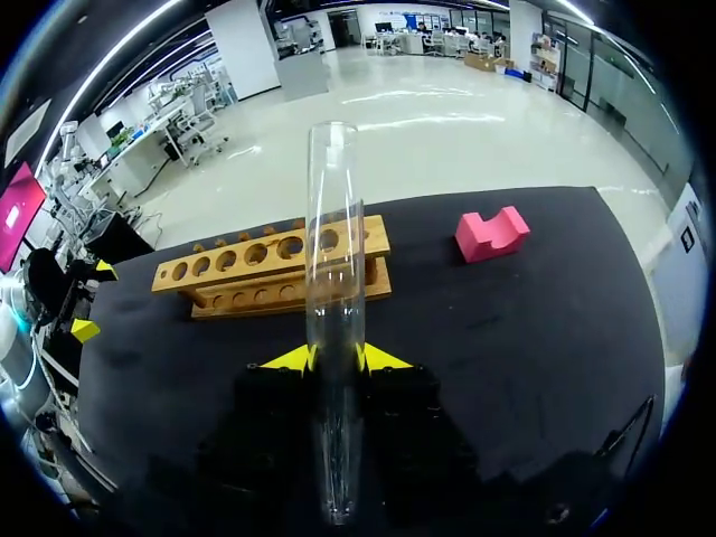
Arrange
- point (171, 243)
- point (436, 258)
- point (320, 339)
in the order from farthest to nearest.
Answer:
point (171, 243)
point (436, 258)
point (320, 339)

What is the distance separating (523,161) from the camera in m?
1.530

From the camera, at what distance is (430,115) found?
2.101 meters

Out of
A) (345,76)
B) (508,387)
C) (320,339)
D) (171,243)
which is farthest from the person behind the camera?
(345,76)

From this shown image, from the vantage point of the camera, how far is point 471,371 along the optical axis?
178 millimetres

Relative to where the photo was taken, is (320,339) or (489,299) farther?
(489,299)

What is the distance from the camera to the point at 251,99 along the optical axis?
373.3 cm

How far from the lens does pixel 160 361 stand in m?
0.223

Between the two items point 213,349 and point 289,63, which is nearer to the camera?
point 213,349

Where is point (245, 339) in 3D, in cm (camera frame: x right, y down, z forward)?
(-10.6, 8.5, 23.1)

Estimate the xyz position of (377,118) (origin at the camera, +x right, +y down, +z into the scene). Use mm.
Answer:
(360, -1525, 2179)

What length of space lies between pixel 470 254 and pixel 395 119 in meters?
2.430

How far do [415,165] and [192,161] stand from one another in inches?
102.00

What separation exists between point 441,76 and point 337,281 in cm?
467.9

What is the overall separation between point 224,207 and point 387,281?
1.844m

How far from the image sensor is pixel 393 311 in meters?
0.225

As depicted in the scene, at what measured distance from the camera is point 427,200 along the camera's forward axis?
11.74 inches

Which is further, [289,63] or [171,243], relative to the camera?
[289,63]

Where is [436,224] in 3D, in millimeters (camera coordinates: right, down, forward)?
(115, -45, 275)

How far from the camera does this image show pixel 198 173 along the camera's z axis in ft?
7.185

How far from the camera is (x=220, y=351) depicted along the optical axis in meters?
0.225

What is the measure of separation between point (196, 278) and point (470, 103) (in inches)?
135.55

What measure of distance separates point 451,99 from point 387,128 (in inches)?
53.75
